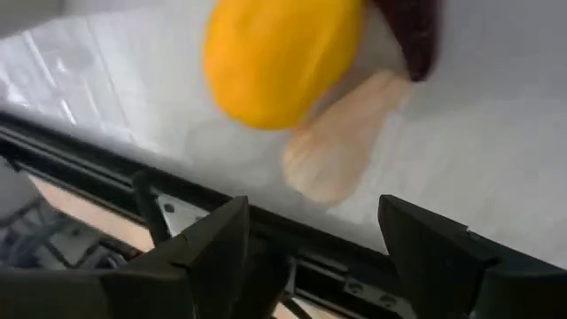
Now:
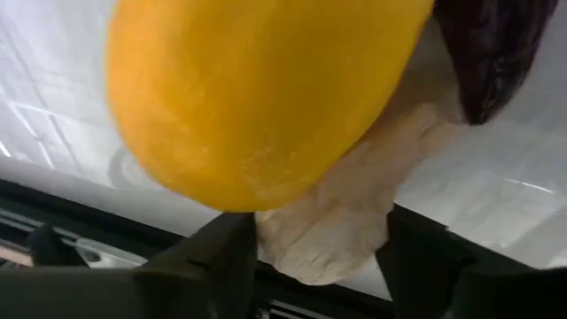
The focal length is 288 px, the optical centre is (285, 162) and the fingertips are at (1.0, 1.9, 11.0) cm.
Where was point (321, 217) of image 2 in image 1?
[316, 145]
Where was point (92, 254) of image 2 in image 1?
[169, 206]
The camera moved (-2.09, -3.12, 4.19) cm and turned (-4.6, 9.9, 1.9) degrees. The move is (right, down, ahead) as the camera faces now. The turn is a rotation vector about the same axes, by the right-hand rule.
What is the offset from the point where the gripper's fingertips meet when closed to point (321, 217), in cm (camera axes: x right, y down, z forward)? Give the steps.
Same point in image 1: (316, 145)
Lens distortion: small
With the camera's turn undone = (316, 145) rotated by (4.6, -9.9, -1.9) degrees = (265, 121)
Shift in y = 121 - 217 = -96 px
Pixels from centre = 121 - 162 = -41 px
Depth = (focal length · move down - pixels from centre · move ahead) / shift = (288 · (-3.12) - (-41) · 4.19) / (-96) = (-898.56 - (-171.79)) / (-96) = -726.77 / (-96) = 7.6 cm
Right of the camera = (x - centre x) · depth / focal length = (321 - 285) · 7.6 / 288 = 0.9 cm
Down from the camera = (y - centre y) · depth / focal length = (217 - 162) · 7.6 / 288 = 1.5 cm
From the fingertips = (right, down, depth) - fingertips = (0.9, 1.5, 7.6) - (1.0, 1.9, 11.0) = (-0.1, -0.4, -3.4) cm
Would closing now pinch that exact spot? maybe
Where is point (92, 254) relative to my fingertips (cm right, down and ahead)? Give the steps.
Same point in image 1: (169, 206)
Lens distortion: small
With the camera's turn undone = (169, 206) rotated by (4.6, -9.9, -1.9) degrees = (109, 190)
Shift in y = 190 - 254 = -64 px
Pixels from centre = 190 - 162 = 28 px
Depth = (focal length · move down - pixels from centre · move ahead) / shift = (288 · (-3.12) - 28 · 4.19) / (-64) = (-898.56 - 117.32) / (-64) = -1015.88 / (-64) = 15.9 cm
Right of the camera ≈ -10.8 cm
Down from the camera ≈ 5.2 cm
From the fingertips = (right, down, depth) - fingertips = (-10.8, 5.2, 15.9) - (1.0, 1.9, 11.0) = (-11.8, 3.3, 4.9) cm
Would closing now pinch that exact spot? no
